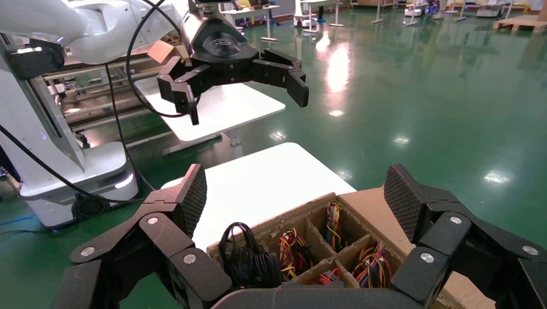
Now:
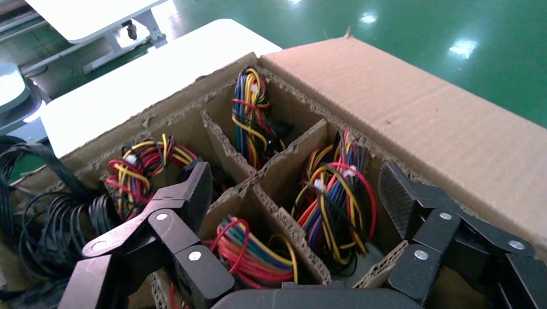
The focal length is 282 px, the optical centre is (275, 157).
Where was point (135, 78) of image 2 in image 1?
[228, 176]
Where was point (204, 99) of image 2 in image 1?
[309, 213]
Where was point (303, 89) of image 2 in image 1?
[359, 217]
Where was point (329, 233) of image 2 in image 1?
[370, 285]
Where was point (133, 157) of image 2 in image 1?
[287, 236]
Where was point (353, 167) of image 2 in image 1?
[382, 257]
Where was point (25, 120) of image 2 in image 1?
[116, 185]
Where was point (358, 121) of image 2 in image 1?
[386, 238]
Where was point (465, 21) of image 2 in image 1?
[486, 162]
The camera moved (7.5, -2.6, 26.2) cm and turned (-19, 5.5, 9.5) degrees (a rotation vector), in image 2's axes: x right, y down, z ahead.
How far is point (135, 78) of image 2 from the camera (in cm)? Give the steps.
In image 1: (228, 176)
Lens distortion: small
Without the rotation = (228, 176) rotated by (19, -5.5, -9.5) degrees = (194, 91)
Disparity in x = 194 - 135 = 59 px
Pixels from centre = 194 - 275 = -81 px
Depth = (focal length × move right - pixels from centre × move ahead) / disparity = (282 × 7.5 - (-81) × 26.2) / 59 = (2115 - (-2122.2)) / 59 = 4237.2 / 59 = 71.8 cm
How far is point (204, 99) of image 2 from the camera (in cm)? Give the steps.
In image 1: (309, 213)
Lens distortion: small
Without the rotation = (309, 213) rotated by (19, -5.5, -9.5) degrees = (282, 115)
Disparity in x = 282 - 204 = 78 px
Pixels from centre = 282 - 275 = 7 px
Depth = (focal length × move right - pixels from centre × move ahead) / disparity = (282 × 7.5 - 7 × 26.2) / 78 = (2115 - 183.4) / 78 = 1931.6 / 78 = 24.8 cm
